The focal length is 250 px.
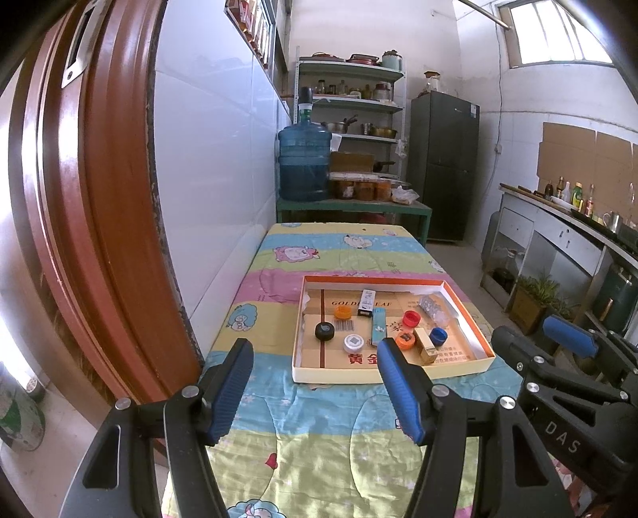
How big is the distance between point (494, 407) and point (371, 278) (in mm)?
418

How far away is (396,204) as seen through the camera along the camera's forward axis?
1.198 metres

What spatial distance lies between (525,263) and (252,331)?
1514 mm

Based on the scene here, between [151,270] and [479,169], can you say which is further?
[479,169]

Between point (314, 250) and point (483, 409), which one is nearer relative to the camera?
point (483, 409)

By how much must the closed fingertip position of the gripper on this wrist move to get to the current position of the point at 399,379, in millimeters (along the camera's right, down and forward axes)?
(32, 4, -46)

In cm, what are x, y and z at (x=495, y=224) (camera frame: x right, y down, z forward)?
(134.2, -39.9, 144.0)

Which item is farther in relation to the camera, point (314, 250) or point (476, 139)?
point (476, 139)

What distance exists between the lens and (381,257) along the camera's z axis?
637 mm

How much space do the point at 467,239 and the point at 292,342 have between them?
8.430 ft

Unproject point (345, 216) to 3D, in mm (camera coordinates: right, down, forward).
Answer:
(222, -471, 1812)

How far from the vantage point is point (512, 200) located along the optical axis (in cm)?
109.3

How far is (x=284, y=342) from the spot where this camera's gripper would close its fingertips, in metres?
0.245

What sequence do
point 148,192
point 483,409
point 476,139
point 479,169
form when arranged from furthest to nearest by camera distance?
point 479,169 > point 476,139 > point 148,192 > point 483,409

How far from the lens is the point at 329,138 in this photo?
1.054 metres

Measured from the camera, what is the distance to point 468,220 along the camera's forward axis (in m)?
2.187

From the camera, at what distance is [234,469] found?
0.185 meters

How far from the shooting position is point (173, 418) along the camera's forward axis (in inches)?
2.20

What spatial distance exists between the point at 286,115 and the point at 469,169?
1.721m

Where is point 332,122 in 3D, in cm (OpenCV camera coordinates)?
(16.1, -152.0, 203.5)

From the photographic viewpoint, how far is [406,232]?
83.9cm

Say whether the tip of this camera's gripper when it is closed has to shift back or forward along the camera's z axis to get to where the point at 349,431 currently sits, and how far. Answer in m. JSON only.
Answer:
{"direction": "forward", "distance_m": 0.106}

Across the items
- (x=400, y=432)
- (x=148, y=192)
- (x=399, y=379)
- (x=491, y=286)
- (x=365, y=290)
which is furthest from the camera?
(x=491, y=286)

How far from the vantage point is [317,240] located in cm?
73.1

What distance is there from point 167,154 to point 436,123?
2.225m

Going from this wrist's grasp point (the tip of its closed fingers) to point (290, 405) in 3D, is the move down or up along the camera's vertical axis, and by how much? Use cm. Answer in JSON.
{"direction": "down", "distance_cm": 11.8}

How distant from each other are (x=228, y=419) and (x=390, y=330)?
13.58 inches
